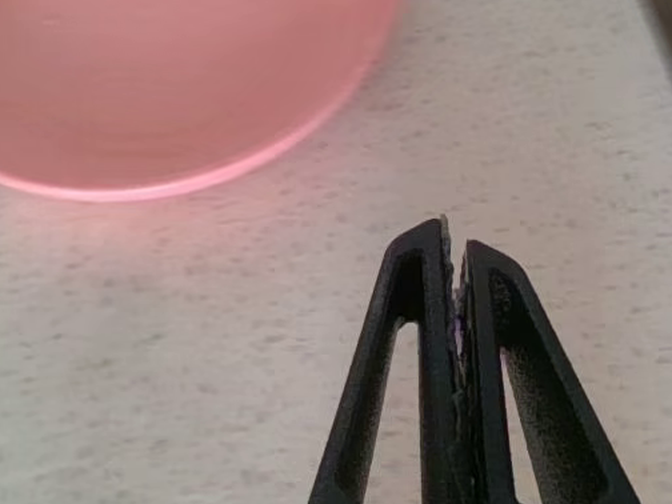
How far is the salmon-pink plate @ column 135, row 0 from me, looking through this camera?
The salmon-pink plate @ column 135, row 0 sits about 379 millimetres away.
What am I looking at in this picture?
It's a close view of a light, speckled surface with part of a round pink dish at the upper left and two black gripper fingers reaching in from the bottom.
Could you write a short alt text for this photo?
A black gripper with its fingers closed points down at a speckled pale surface beside a pink dish.
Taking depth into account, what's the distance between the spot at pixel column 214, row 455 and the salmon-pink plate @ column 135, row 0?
About 203 millimetres apart.
